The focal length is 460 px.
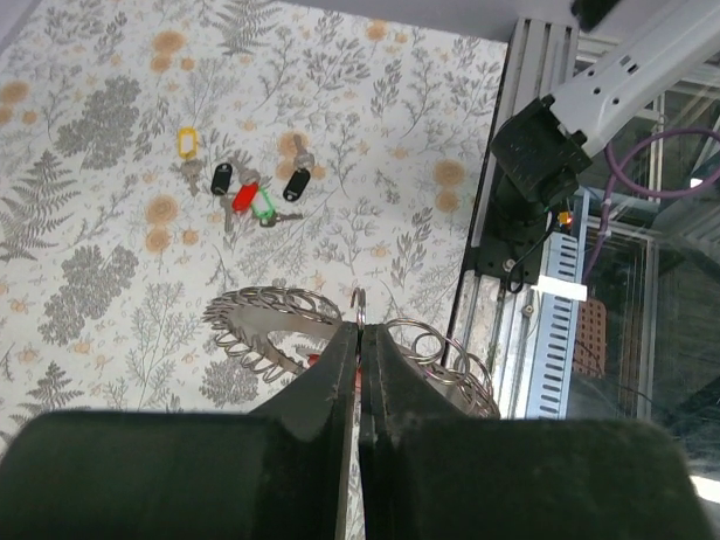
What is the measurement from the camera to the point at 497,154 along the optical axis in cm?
44.5

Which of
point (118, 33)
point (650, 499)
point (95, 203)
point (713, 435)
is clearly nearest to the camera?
point (650, 499)

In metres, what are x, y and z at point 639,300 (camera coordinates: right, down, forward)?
(0.336, 0.037, 0.533)

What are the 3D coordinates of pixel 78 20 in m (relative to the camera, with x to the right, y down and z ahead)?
(-0.421, -0.374, 0.686)

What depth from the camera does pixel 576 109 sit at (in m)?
0.40

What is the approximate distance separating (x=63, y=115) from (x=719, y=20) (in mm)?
731

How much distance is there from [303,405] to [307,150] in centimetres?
53.8

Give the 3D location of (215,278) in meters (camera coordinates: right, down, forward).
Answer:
(-0.165, 0.010, 0.523)

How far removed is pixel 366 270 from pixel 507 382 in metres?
0.20

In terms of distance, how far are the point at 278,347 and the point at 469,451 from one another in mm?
474

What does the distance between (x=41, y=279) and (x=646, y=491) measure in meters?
0.63

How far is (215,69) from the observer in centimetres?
64.2

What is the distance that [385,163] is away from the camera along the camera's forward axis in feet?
1.89

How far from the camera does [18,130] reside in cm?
61.2

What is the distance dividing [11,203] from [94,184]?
0.336 feet

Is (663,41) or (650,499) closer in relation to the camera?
(650,499)

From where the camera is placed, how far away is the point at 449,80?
2.049ft

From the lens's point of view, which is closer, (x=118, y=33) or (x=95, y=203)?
(x=95, y=203)

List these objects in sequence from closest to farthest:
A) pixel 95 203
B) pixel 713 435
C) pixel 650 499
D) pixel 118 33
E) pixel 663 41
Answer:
pixel 650 499 < pixel 663 41 < pixel 713 435 < pixel 95 203 < pixel 118 33

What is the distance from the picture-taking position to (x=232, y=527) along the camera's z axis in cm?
2.9

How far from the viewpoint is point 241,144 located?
0.59 meters

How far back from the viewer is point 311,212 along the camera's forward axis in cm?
55.1

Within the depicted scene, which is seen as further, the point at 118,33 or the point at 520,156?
the point at 118,33
